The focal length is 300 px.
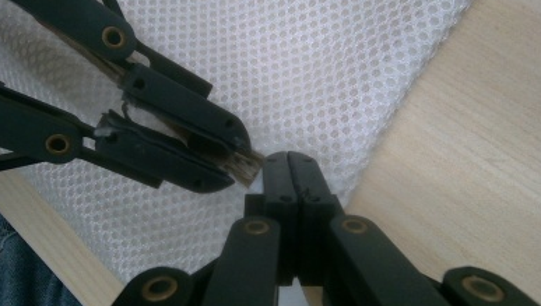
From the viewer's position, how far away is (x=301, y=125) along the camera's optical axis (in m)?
0.110

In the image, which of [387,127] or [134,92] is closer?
[134,92]

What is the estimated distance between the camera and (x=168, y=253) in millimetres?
111

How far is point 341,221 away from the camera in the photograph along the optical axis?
63mm

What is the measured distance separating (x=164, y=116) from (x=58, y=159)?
0.093 ft

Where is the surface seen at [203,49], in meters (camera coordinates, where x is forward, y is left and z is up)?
(0.121, 0.027, 0.041)

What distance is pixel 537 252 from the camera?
3.91 inches

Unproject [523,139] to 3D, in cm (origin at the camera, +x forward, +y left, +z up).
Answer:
(10.2, -8.3, 0.5)

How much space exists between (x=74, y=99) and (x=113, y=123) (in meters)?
0.067

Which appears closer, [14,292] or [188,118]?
[188,118]

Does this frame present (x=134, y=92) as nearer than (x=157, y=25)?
Yes

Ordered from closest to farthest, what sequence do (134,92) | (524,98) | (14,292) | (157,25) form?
1. (134,92)
2. (524,98)
3. (157,25)
4. (14,292)

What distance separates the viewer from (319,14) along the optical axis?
0.115 m

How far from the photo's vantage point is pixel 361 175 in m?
0.107

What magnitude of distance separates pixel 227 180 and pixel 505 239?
0.304ft

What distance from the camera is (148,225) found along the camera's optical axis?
0.375 ft

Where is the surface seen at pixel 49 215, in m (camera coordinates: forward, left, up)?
(0.133, 0.100, -0.029)

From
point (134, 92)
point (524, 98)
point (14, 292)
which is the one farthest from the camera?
point (14, 292)

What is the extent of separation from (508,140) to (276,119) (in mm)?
78

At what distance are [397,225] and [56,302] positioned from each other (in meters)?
0.215

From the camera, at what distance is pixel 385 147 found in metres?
0.109

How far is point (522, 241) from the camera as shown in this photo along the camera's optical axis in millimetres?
100

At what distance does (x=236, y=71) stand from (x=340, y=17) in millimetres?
43
